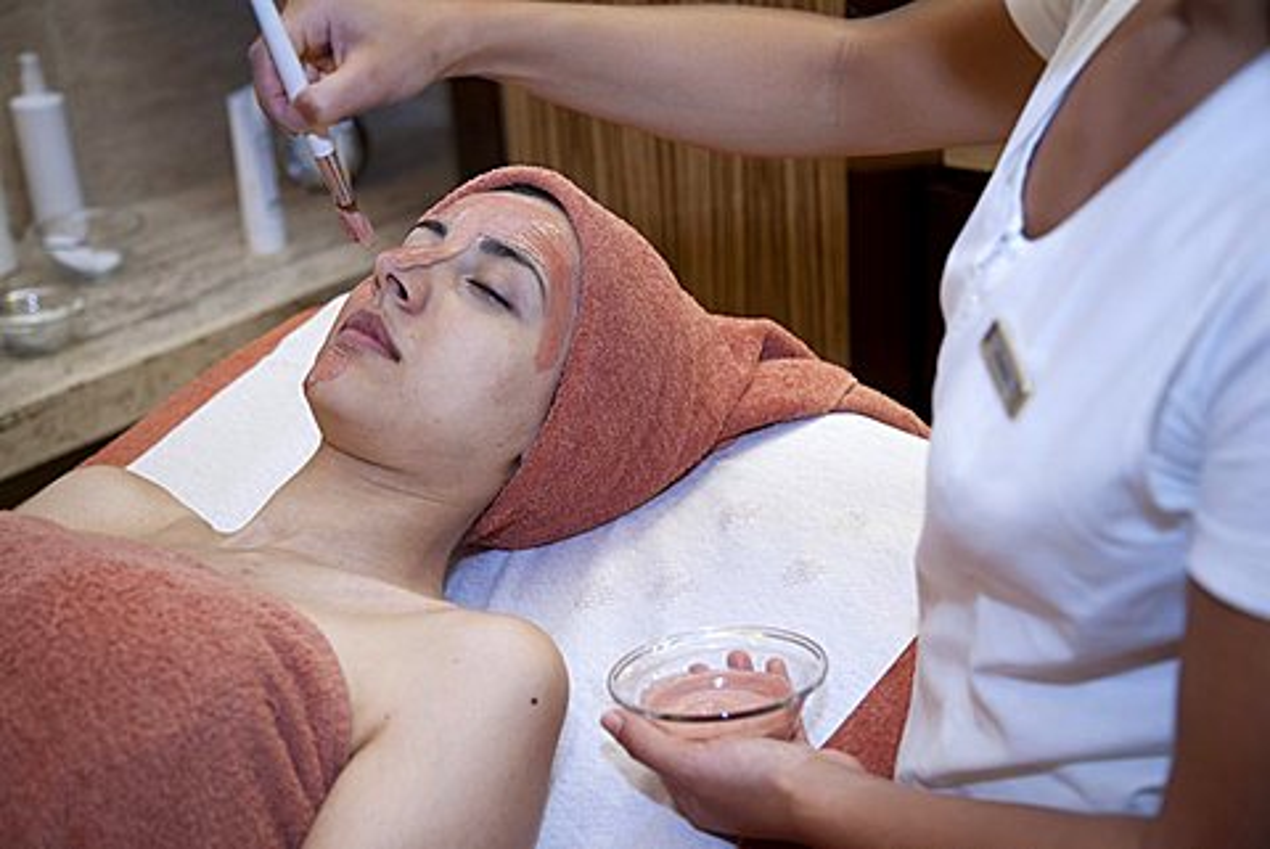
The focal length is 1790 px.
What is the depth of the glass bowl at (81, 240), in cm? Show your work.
Opposite edges: (34, 228), (136, 228)
True size ≈ 15.5 cm
Size in pixels = 136 − 34 = 102 px
Depth = focal length × true size / size in pixels = 1790 × 15.5 / 102 = 272.0 cm
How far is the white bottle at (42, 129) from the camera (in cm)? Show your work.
Opposite edges: (25, 51), (61, 218)
True size ≈ 26.0 cm
Size in pixels = √((61 − 25)² + (218 − 51)²) = 171 px
Depth = focal length × true size / size in pixels = 1790 × 26.0 / 171 = 272.2 cm
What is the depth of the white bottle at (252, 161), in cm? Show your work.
Opposite edges: (245, 86), (267, 255)
True size ≈ 26.0 cm
Size in pixels = √((267 − 245)² + (255 − 86)²) = 170 px
Depth = focal length × true size / size in pixels = 1790 × 26.0 / 170 = 273.8 cm
